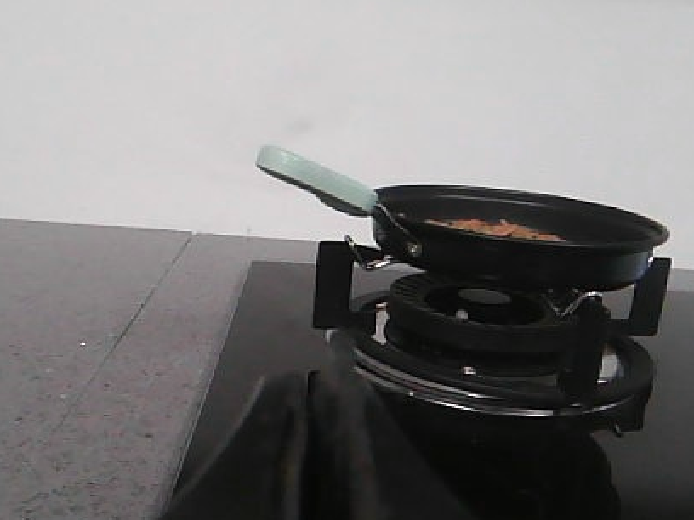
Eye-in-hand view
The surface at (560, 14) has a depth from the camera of 0.705 meters.
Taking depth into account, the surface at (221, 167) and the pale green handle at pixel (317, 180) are 0.371 meters apart.
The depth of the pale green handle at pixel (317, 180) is 0.380 meters.
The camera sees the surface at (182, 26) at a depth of 0.699 meters.
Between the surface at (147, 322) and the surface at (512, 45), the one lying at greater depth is the surface at (512, 45).
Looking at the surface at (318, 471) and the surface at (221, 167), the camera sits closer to the surface at (318, 471).
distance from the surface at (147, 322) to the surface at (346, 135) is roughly 0.289 meters
